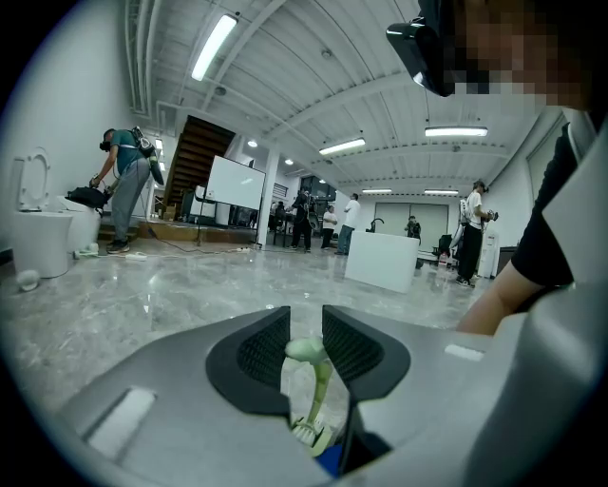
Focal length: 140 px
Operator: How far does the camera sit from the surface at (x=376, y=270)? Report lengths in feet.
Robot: 4.6 ft
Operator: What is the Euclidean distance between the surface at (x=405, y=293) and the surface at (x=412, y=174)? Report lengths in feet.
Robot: 14.6 ft
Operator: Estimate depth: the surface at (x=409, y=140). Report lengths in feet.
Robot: 7.9 ft
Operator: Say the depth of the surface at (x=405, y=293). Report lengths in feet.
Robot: 4.0 ft
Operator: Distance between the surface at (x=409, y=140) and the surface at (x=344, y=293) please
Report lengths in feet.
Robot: 11.7 ft
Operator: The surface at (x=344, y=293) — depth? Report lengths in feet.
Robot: 3.7 ft
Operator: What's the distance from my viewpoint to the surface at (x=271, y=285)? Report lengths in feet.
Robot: 3.6 ft
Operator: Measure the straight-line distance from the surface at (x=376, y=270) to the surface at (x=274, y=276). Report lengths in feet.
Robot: 3.5 ft
